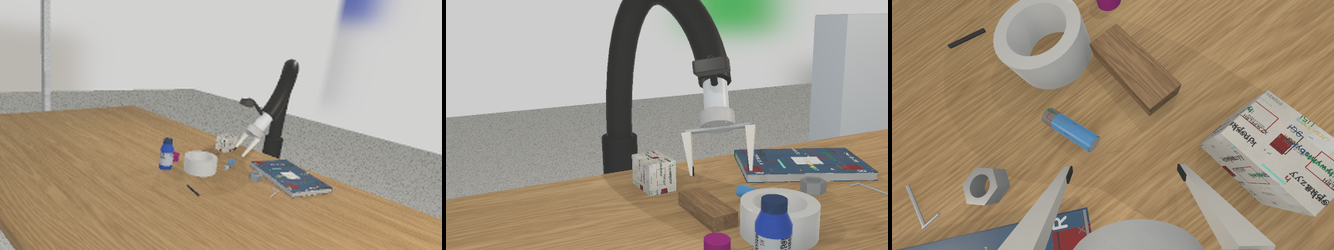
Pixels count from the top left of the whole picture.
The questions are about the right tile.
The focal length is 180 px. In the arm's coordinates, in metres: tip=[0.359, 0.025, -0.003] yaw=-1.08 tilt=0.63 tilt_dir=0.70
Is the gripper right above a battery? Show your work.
Battery: at (1071, 129)
Where the gripper would land if lowered vertically: (1127, 169)
Offset right in the picture: about -0.059 m
Offset up in the picture: about 0.043 m
Picture right, in the arm's axes = (cos(yaw), sin(yaw)) = (cos(-1.08), sin(-1.08)) = (0.471, -0.882)
Picture up, in the arm's axes = (-sin(yaw), cos(yaw)) = (0.882, 0.471)
Move = offset right * picture right + offset up * picture up = -0.059 * (0.471, -0.882) + 0.043 * (0.882, 0.471) = (0.010, 0.072) m
Target = tip + move = (0.359, 0.025) + (0.010, 0.072) = (0.369, 0.097) m
Distance to move = sqrt(0.010^2 + 0.072^2) = 0.073 m
Lined up (within 0.02 m)? 0.073 >= 0.02, so no
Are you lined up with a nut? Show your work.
Nut: at (978, 185)
Where the gripper would land if lowered vertically: (1127, 169)
Offset right in the picture: about -0.174 m
Offset up in the picture: about -0.015 m
Picture right, in the arm's axes = (cos(yaw), sin(yaw)) = (cos(-1.08), sin(-1.08)) = (0.471, -0.882)
Picture up, in the arm's axes = (-sin(yaw), cos(yaw)) = (0.882, 0.471)
Move = offset right * picture right + offset up * picture up = -0.174 * (0.471, -0.882) + (-0.015) * (0.882, 0.471) = (-0.095, 0.146) m
Target = tip + move = (0.359, 0.025) + (-0.095, 0.146) = (0.264, 0.171) m
Distance to move = sqrt((-0.095)^2 + 0.146^2) = 0.174 m
Lined up (within 0.02 m)? 0.174 >= 0.02, so no
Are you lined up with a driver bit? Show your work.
Driver bit: at (966, 38)
Where the gripper would land if lowered vertically: (1127, 169)
Offset right in the picture: about -0.248 m
Offset up in the picture: about 0.207 m
Picture right, in the arm's axes = (cos(yaw), sin(yaw)) = (cos(-1.08), sin(-1.08)) = (0.471, -0.882)
Picture up, in the arm's axes = (-sin(yaw), cos(yaw)) = (0.882, 0.471)
Move = offset right * picture right + offset up * picture up = -0.248 * (0.471, -0.882) + 0.207 * (0.882, 0.471) = (0.066, 0.316) m
Target = tip + move = (0.359, 0.025) + (0.066, 0.316) = (0.425, 0.341) m
Distance to move = sqrt(0.066^2 + 0.316^2) = 0.323 m
Lined up (within 0.02 m)? 0.323 >= 0.02, so no
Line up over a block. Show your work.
Block: at (1135, 69)
Where the gripper would land if lowered vertically: (1127, 169)
Offset right in the picture: about 0.015 m
Offset up in the picture: about 0.108 m
Picture right, in the arm's axes = (cos(yaw), sin(yaw)) = (cos(-1.08), sin(-1.08)) = (0.471, -0.882)
Picture up, in the arm's axes = (-sin(yaw), cos(yaw)) = (0.882, 0.471)
Move = offset right * picture right + offset up * picture up = 0.015 * (0.471, -0.882) + 0.108 * (0.882, 0.471) = (0.102, 0.038) m
Target = tip + move = (0.359, 0.025) + (0.102, 0.038) = (0.461, 0.063) m
Distance to move = sqrt(0.102^2 + 0.038^2) = 0.109 m
Lined up already (within 0.02 m)? 0.109 >= 0.02, so no
